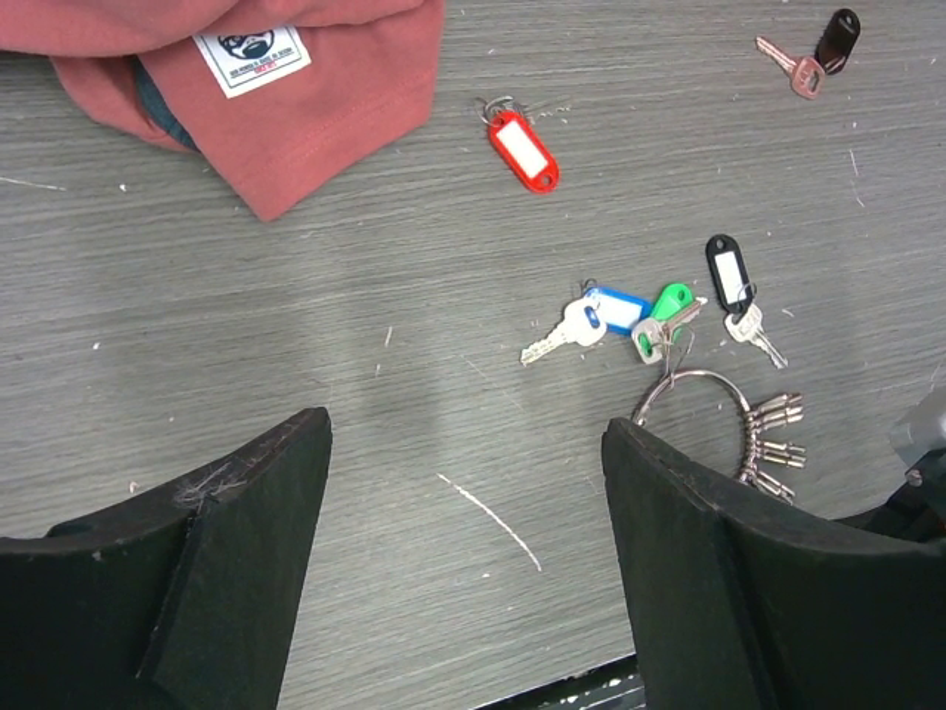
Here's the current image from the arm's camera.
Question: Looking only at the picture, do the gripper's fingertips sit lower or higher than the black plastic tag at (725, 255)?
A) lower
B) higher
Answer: A

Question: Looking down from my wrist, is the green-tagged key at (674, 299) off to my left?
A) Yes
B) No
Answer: B

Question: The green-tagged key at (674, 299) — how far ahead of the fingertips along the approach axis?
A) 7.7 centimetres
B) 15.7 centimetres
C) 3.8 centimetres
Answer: B

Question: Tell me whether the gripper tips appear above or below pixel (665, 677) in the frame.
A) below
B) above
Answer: B

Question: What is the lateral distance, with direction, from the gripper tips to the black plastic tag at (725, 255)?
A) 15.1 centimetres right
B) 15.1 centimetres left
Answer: A

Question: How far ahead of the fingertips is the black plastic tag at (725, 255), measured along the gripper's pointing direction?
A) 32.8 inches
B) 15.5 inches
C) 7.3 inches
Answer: C

